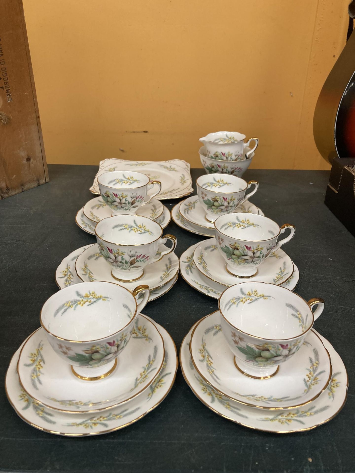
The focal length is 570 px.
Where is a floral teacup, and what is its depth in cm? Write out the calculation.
Pixel: (92, 324)
Edges: (59, 355), (147, 285)
Size in the image = sqrt((147 - 59)^2 + (355 - 285)^2) = 112 px
True size: about 9.5 cm
Depth = focal length * true size / size in the image = 570 * 9.5 / 112 = 48.3 cm
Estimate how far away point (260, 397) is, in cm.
45.2
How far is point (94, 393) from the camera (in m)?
0.453
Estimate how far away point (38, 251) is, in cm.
66.8
